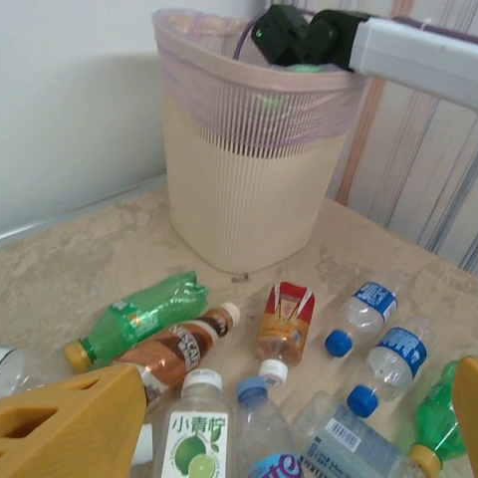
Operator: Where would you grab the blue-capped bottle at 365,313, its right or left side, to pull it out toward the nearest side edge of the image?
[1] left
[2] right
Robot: [2] right
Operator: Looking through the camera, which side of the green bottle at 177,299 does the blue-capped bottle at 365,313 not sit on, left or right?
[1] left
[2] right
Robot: [1] left
